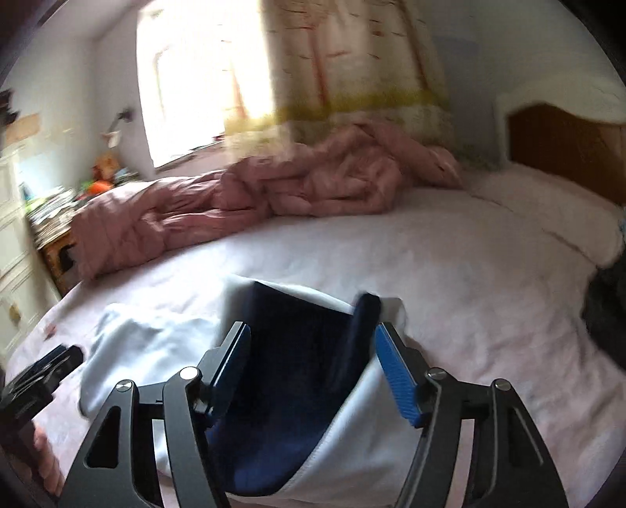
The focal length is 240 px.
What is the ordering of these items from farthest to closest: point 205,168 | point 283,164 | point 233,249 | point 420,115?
point 205,168, point 420,115, point 283,164, point 233,249

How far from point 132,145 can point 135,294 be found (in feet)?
5.04

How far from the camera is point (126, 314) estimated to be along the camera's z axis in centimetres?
27.2

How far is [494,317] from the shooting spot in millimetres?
238

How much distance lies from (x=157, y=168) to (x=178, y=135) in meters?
0.30

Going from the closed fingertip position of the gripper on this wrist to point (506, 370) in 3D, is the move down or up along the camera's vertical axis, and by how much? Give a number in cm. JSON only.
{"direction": "down", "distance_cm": 7.4}

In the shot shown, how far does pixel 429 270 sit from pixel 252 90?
1233 mm

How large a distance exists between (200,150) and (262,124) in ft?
1.56

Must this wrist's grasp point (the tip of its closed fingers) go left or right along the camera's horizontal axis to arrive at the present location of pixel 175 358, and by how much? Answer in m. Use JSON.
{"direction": "left", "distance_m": 0.167}

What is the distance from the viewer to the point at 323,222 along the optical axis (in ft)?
2.12

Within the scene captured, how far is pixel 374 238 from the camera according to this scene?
509mm

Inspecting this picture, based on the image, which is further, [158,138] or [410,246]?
[158,138]

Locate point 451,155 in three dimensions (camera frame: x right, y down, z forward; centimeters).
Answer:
(51.9, -40.6, 72.8)

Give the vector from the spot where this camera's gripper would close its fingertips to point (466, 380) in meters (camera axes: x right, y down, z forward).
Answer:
(0.150, 0.079, 0.052)

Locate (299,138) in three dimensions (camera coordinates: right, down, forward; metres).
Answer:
(-0.066, -0.629, 1.088)

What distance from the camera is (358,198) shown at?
2.162 ft

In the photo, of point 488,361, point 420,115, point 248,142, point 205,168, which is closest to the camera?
point 488,361

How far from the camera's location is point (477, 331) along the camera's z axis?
23.0 cm

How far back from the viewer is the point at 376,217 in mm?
611

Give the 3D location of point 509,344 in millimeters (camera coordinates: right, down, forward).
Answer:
(225, 92, 194)

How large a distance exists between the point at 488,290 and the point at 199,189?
2.866ft

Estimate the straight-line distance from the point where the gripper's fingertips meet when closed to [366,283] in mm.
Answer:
257

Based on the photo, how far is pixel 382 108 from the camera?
915mm

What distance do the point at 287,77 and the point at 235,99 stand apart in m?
0.30

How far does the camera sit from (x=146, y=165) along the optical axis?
134.4cm

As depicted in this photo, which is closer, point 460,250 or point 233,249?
point 460,250

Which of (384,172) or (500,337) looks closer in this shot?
(500,337)
